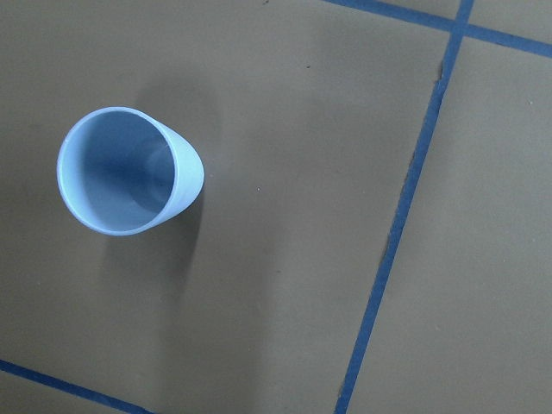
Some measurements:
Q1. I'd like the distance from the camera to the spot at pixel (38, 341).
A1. 36.7 centimeters

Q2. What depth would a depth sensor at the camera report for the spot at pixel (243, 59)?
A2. 33.7 centimeters

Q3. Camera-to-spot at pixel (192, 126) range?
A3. 34.4 centimeters

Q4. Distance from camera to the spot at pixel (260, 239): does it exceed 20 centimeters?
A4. yes

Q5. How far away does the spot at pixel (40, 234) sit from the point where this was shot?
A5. 36.2 centimeters

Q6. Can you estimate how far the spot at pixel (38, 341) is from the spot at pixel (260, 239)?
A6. 22.9 centimeters

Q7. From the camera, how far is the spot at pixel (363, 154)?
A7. 33.4 centimeters

